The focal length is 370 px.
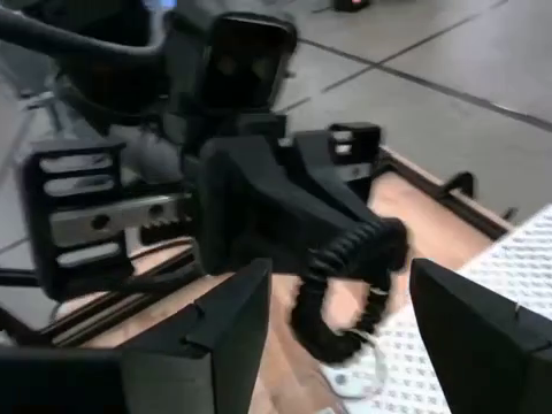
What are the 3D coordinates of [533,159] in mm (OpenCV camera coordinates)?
(1372, -255, 1873)

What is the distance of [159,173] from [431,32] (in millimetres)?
4059

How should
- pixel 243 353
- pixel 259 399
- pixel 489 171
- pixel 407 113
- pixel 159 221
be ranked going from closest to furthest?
pixel 243 353
pixel 159 221
pixel 259 399
pixel 489 171
pixel 407 113

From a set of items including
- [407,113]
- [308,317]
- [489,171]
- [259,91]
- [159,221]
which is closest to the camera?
[308,317]

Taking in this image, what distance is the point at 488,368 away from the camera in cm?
6.5

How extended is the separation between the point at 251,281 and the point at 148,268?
28.33 inches

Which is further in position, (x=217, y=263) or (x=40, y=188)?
(x=217, y=263)

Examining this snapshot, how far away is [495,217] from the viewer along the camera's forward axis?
0.574 metres

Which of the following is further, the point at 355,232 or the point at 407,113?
the point at 407,113

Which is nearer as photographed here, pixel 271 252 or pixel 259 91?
pixel 271 252

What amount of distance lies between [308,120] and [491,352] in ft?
9.913

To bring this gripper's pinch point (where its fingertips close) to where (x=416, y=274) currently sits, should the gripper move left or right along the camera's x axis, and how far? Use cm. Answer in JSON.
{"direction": "right", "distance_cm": 1.9}

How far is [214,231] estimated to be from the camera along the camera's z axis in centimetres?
15.5

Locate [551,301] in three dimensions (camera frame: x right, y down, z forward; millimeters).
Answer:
(260, 90, 329)

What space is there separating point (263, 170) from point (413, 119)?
2.636 metres

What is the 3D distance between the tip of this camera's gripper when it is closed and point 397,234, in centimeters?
3.2

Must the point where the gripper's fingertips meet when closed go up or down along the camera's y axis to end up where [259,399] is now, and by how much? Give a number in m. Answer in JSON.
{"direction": "down", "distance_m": 0.239}

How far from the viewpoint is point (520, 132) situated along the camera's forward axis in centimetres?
206.1

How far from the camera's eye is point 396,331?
1.176 feet

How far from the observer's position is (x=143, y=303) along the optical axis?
70.0 cm

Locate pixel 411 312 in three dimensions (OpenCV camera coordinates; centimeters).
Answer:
(13.8, 10.7, 36.8)

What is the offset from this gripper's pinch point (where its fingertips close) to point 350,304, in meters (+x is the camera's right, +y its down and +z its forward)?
(0.094, 0.129, 0.451)

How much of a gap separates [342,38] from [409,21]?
755 millimetres

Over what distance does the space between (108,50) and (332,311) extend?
47.3cm

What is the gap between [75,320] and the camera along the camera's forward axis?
0.716 m

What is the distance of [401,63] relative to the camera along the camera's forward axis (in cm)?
324.0

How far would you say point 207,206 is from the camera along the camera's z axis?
0.153 meters
